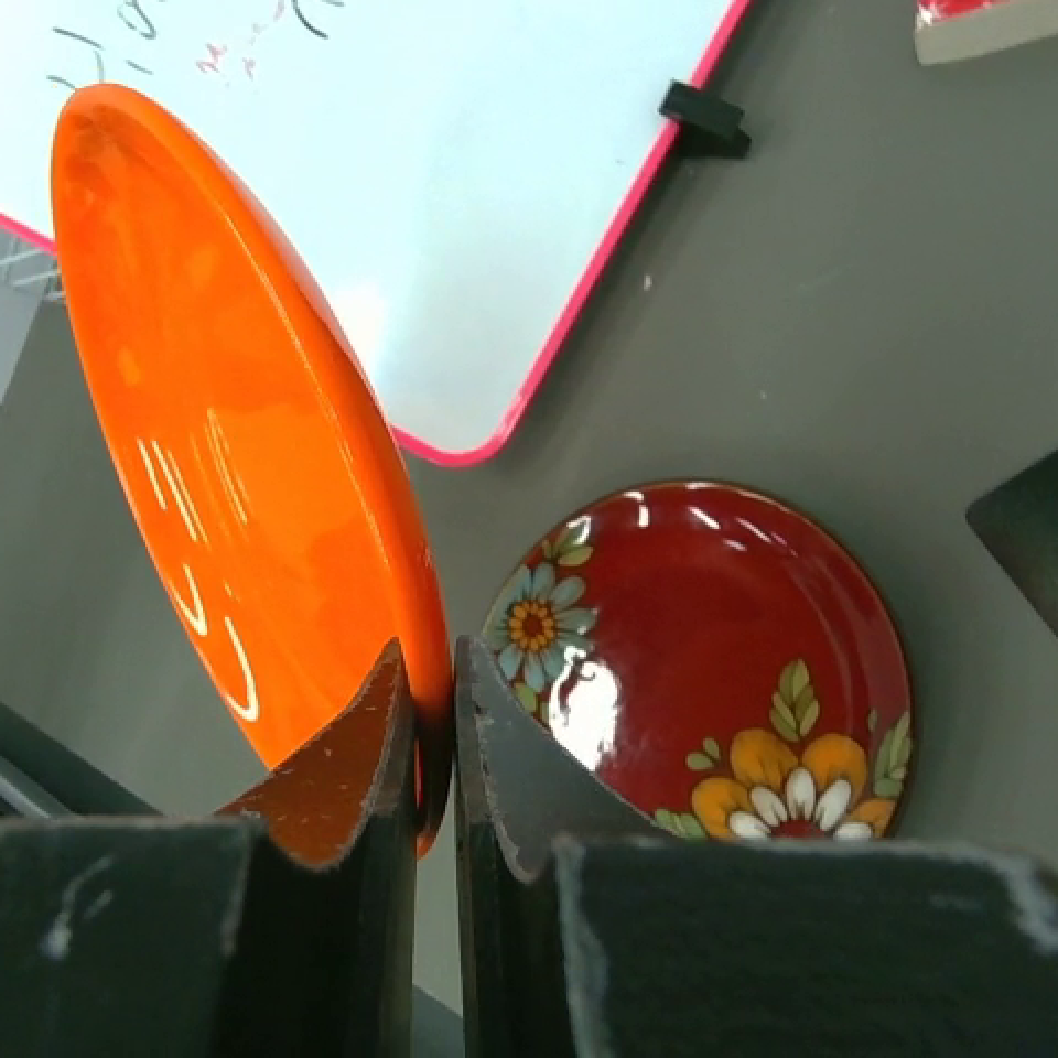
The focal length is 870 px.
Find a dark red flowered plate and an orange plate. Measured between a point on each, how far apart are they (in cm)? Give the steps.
Dark red flowered plate: pixel (691, 633), depth ≈ 30.1 cm
Orange plate: pixel (254, 452), depth ≈ 18.7 cm
Offset in the image plane ≈ 13.5 cm
Depth offset = 30.1 - 18.7 = 11.4 cm
Distance = √(offset in the image plane² + depth offset²) = √(13.5² + 11.4²) = 17.7 cm
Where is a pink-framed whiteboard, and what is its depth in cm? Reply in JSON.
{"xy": [455, 159], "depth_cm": 35.2}
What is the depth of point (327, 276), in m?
0.36
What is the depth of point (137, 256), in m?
0.18
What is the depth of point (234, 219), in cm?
10.9
